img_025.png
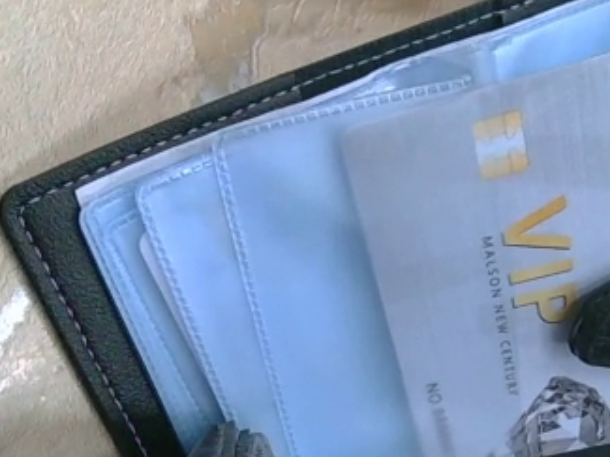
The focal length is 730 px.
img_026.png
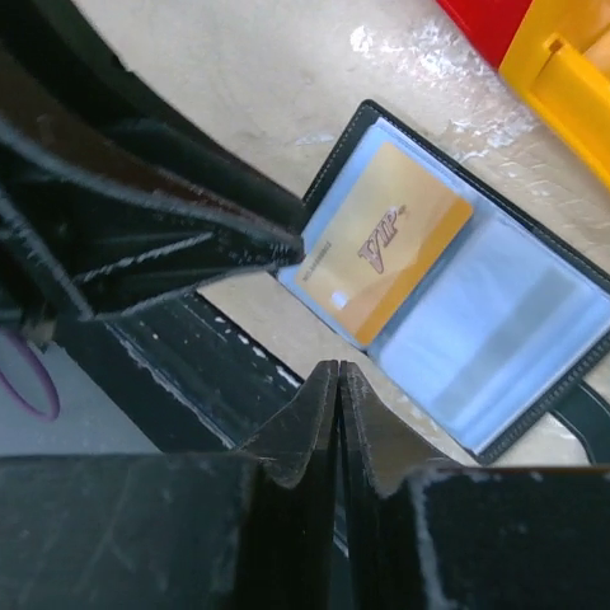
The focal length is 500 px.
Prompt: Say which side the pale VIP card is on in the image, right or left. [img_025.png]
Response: Right.

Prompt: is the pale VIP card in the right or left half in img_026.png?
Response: Right.

